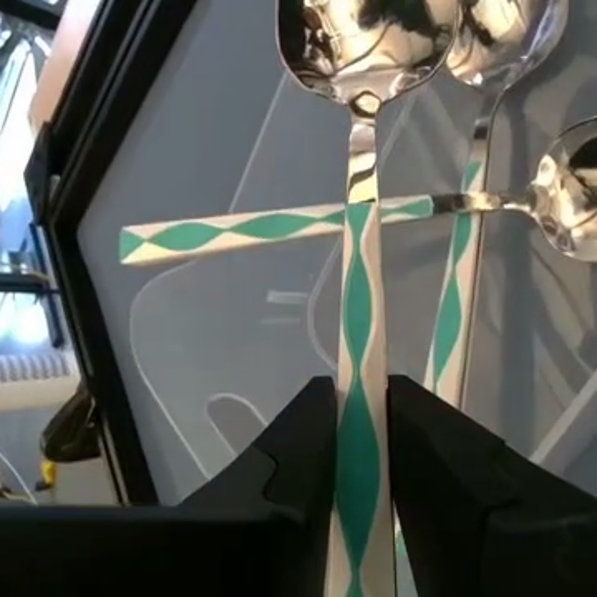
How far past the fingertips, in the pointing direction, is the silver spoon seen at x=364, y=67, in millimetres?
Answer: 35
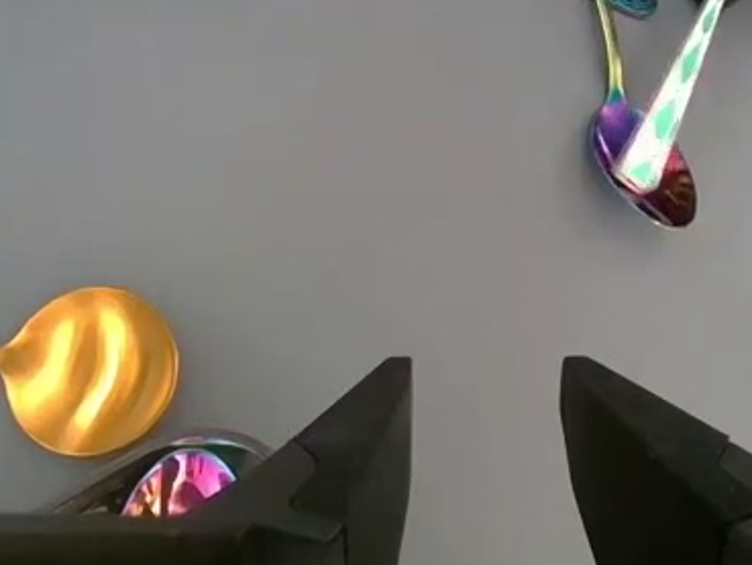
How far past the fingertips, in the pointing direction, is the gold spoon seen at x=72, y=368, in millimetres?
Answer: 72
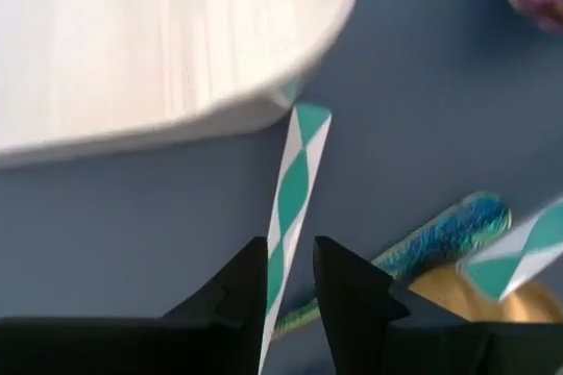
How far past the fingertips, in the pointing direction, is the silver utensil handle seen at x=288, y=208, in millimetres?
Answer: 23
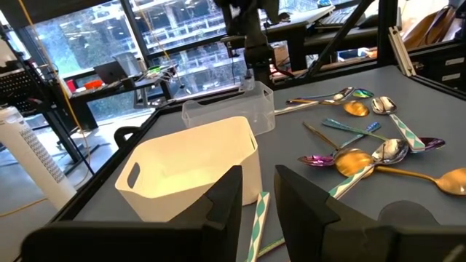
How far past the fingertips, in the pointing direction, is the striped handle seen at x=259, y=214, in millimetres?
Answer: 146
